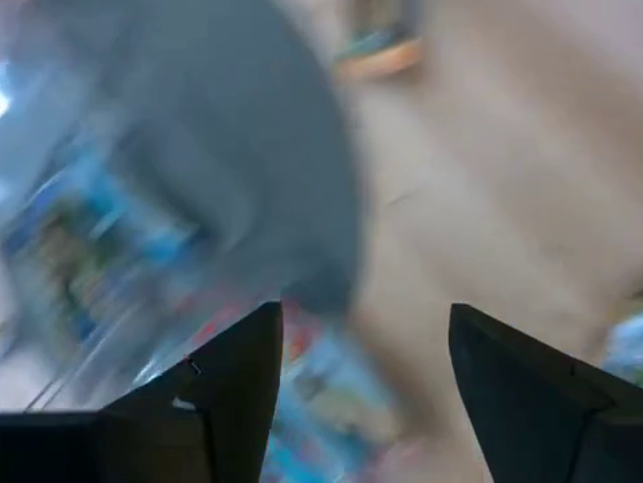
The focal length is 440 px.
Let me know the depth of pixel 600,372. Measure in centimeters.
The depth is 6.9 centimeters.
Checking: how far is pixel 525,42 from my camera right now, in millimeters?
It's roughly 202 millimeters from the lens.
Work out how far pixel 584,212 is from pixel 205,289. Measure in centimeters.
Estimated: 22.6 centimeters.
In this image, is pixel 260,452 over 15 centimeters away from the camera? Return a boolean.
false
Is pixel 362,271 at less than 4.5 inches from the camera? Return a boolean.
false
